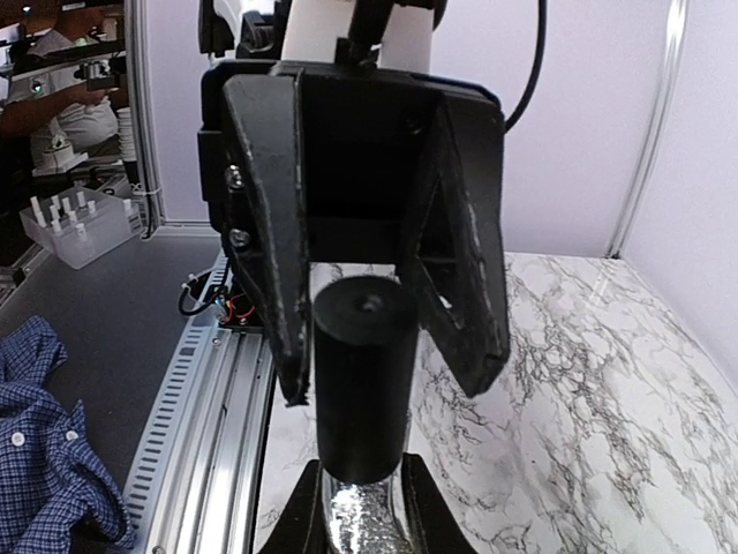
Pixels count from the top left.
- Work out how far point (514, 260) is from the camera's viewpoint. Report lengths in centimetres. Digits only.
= 71.8
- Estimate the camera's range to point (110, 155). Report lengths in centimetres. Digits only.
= 108.5
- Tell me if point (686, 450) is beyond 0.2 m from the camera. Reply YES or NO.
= YES.
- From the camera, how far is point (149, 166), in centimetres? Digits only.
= 66.9
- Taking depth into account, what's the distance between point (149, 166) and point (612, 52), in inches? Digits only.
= 36.8
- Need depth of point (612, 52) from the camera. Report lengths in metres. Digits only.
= 0.594
